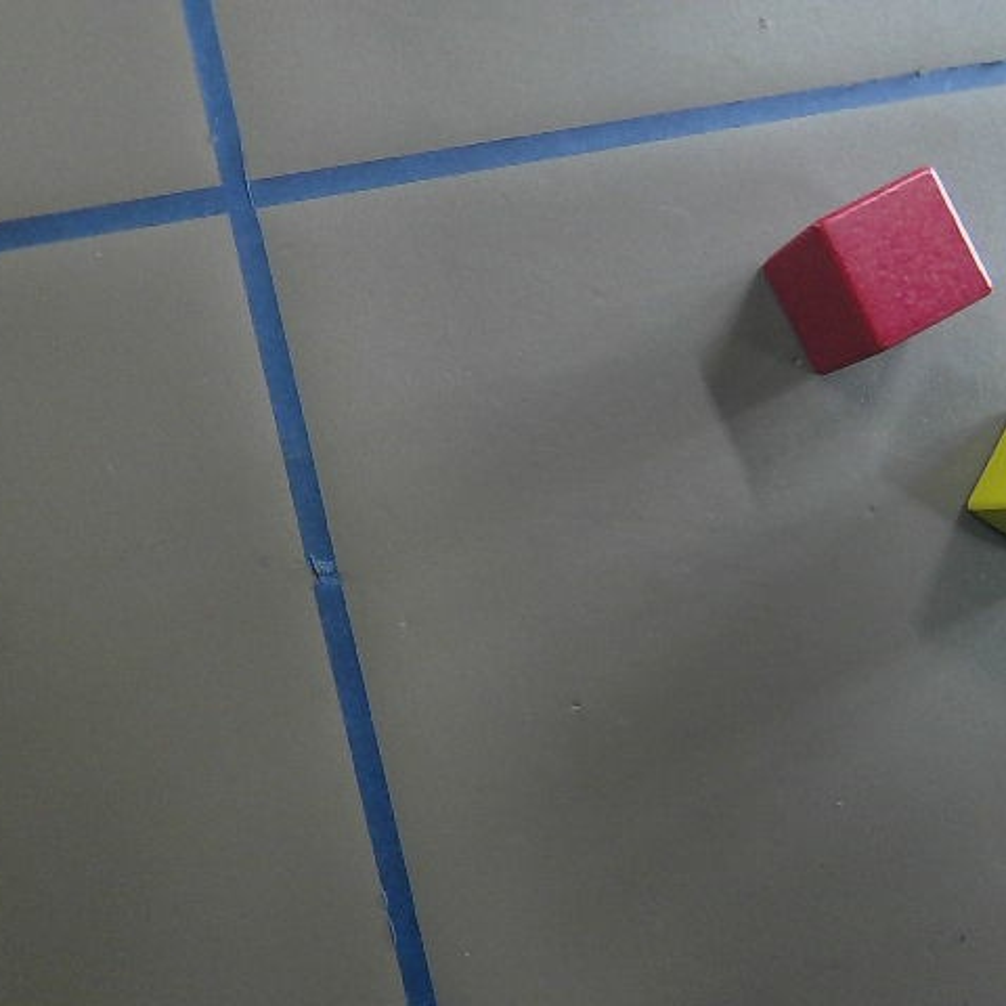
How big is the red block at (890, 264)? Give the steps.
Actual span ≈ 6.5 cm
Opposite edges: (788, 318), (962, 227)
Apparent span = √((962 − 788)² + (318 − 227)²) = 196 px
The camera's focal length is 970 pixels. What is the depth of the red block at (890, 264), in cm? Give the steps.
Depth = focal length × actual span ÷ apparent span = 970 × 6.5 ÷ 196 = 32.2 cm
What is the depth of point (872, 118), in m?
0.378
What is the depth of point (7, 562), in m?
0.324
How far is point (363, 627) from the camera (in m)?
0.342
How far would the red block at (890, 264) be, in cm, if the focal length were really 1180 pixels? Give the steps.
Depth = focal length × actual span ÷ apparent span = 1180 × 6.5 ÷ 196 = 39.1 cm
